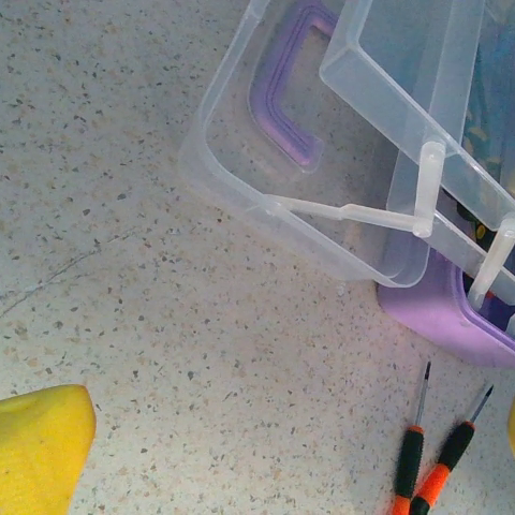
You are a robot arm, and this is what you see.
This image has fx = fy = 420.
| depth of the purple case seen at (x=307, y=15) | 30.7 centimeters. |
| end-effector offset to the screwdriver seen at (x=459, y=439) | Right 12.3 centimeters, then down 19.7 centimeters, then forward 15.5 centimeters. |
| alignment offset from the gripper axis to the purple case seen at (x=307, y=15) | Right 0.3 centimeters, then up 9.3 centimeters. |
